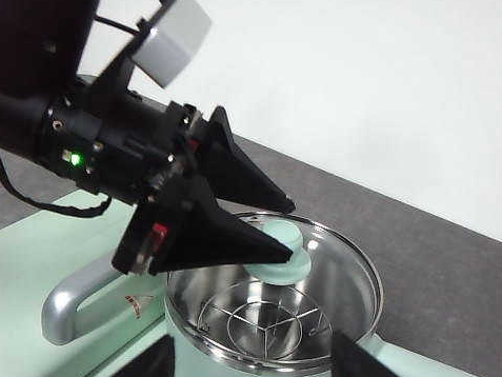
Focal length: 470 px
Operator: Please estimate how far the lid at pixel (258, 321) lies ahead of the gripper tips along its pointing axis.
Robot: ~22.8cm.
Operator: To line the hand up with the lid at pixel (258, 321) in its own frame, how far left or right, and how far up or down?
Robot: Right by 0.5cm; down by 13.1cm.
